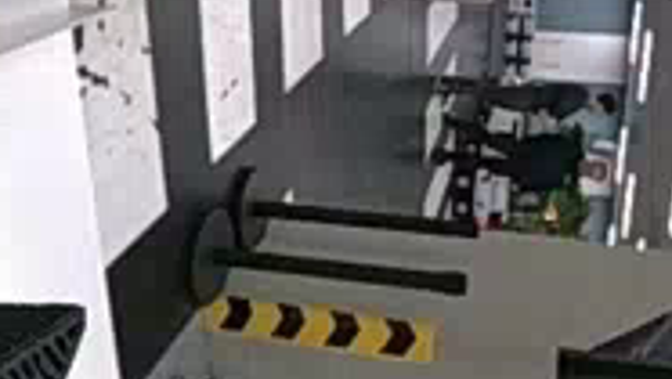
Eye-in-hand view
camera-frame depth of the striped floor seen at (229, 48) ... 272 cm
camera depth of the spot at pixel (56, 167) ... 60 cm
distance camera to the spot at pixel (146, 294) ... 236 cm
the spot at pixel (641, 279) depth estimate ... 290 cm
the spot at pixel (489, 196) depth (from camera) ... 983 cm
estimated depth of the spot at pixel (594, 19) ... 1324 cm
